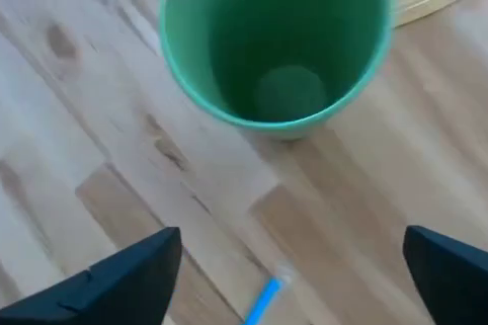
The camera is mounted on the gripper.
> Determine whether the gripper is lined up with the green cup to a tolerance of 4 centimetres.
1) Yes
2) No
2)
> From the fingertips, how far forward (along the gripper axis) is the green cup?
1) 13.8 centimetres
2) 21.0 centimetres
1)
